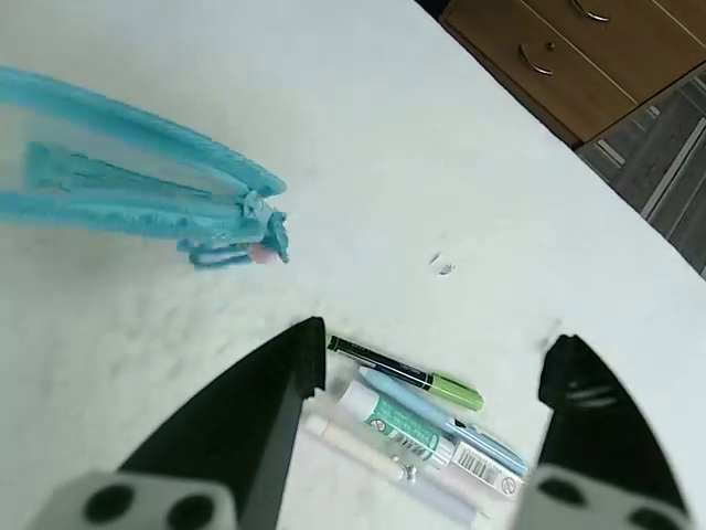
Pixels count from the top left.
Q1. How far away from the viewer does the spot at column 263, row 106 sit in cm?
A1. Approximately 37.9 cm

Q2. Depth to the spot at column 321, row 460, please. I need it in cm.
A2. Approximately 32.3 cm

Q3. So how far away from us is the spot at column 505, row 286 in this picture in cm?
A3. Approximately 38.9 cm

Q4. what is distance of the spot at column 31, row 184 to the camera
I need it in cm.
A4. Approximately 31.9 cm

